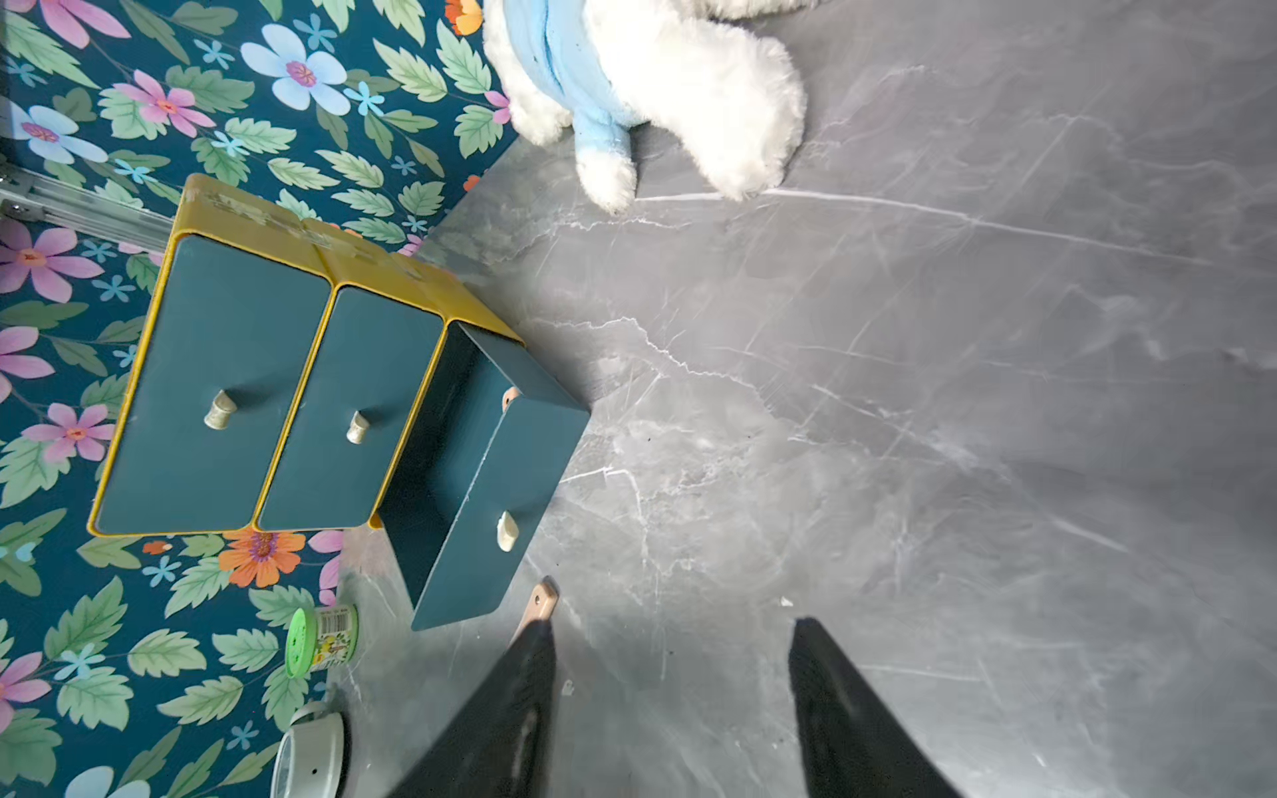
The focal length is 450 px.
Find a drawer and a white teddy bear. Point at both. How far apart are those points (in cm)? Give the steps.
Drawer: pixel (383, 336), depth ≈ 32.7 cm
White teddy bear: pixel (600, 64), depth ≈ 28.2 cm
Gap across the image ≈ 22.6 cm
Depth gap = 32.7 − 28.2 = 4.5 cm
Straight-line distance = √(gap across the image² + depth gap²) = √(22.6² + 4.5²) = 23.0 cm
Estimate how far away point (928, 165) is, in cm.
22.2
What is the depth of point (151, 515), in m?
0.28
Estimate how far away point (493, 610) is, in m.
0.37
